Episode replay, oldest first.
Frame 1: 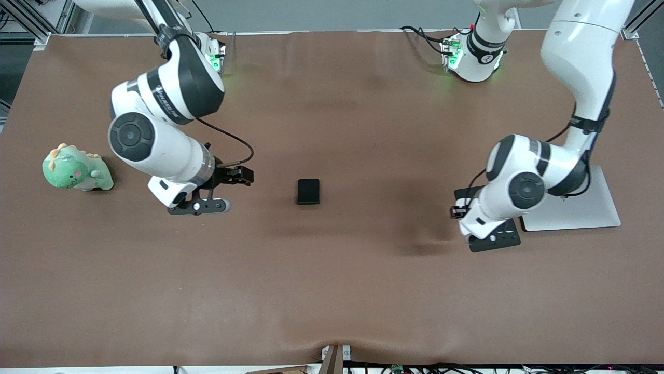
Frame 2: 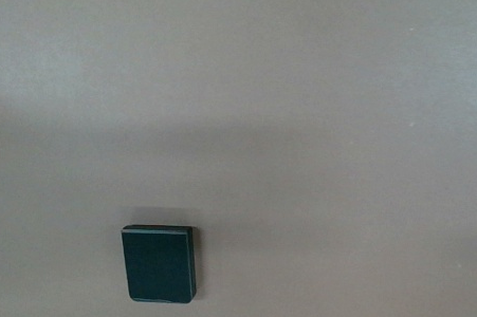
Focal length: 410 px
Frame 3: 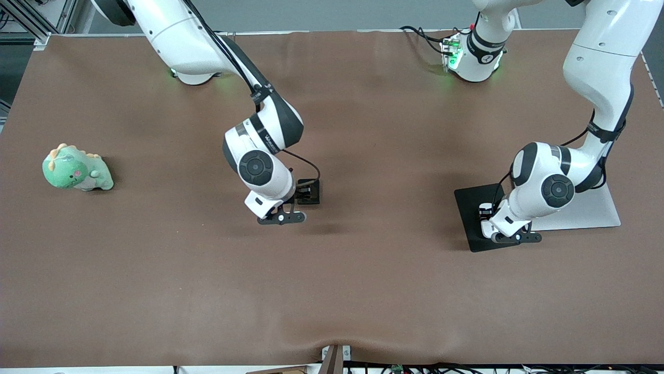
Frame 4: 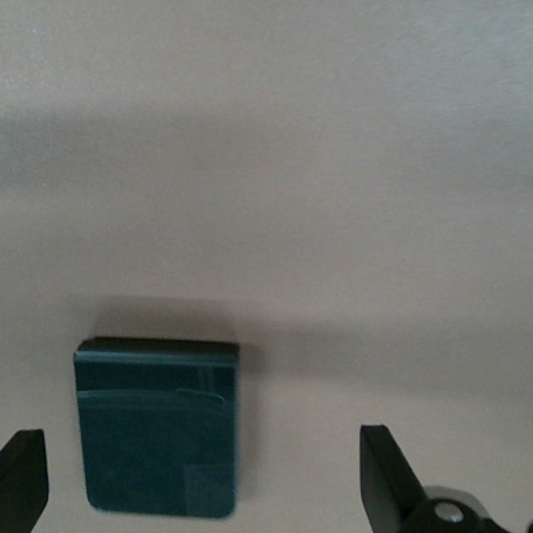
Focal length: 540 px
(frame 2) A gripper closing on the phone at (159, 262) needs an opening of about 74 millimetres.
